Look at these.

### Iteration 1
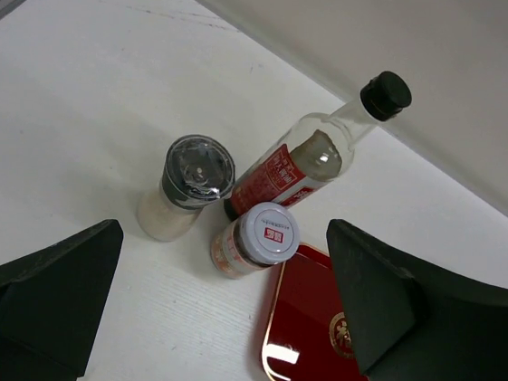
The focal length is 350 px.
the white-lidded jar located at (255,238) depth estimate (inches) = 13.2
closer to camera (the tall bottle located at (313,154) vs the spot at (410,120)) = tall bottle located at (313,154)
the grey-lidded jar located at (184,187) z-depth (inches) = 11.0

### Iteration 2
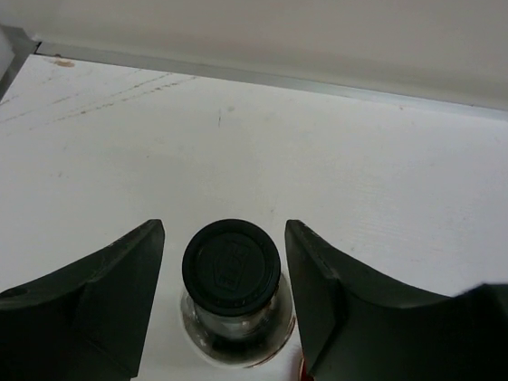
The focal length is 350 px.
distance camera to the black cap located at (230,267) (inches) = 4.4
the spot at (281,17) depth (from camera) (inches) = 16.2
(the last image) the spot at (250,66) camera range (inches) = 19.3
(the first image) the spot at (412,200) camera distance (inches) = 24.6
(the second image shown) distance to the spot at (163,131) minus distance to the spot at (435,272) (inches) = 2.5
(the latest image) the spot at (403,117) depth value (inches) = 17.6
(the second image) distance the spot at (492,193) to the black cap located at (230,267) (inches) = 15.8
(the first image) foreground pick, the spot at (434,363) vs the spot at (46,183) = spot at (434,363)
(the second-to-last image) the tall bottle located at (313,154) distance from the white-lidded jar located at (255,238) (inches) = 3.7
